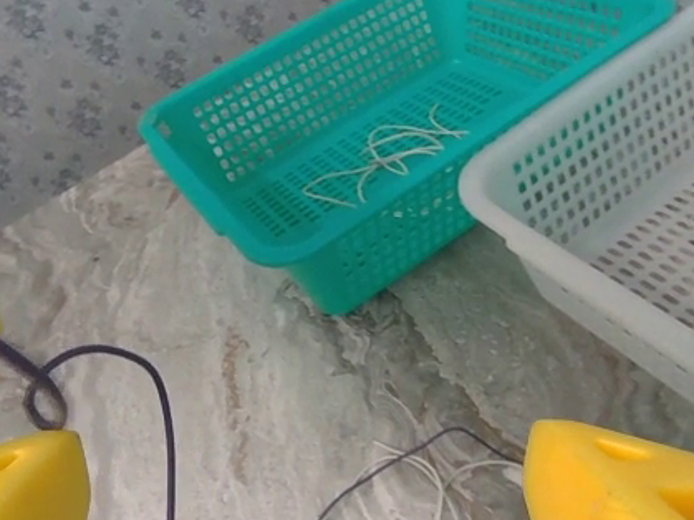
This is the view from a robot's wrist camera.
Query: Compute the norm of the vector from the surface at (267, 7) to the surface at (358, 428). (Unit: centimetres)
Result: approx. 56.6 cm
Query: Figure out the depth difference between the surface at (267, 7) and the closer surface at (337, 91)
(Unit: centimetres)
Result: approx. 17.2 cm
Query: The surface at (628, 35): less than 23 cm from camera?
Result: no
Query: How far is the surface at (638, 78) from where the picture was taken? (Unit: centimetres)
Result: approx. 42.8 cm
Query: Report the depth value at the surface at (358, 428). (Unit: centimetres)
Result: approx. 40.9 cm
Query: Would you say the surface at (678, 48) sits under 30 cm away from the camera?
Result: no
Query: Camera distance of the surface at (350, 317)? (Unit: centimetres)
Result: approx. 46.8 cm
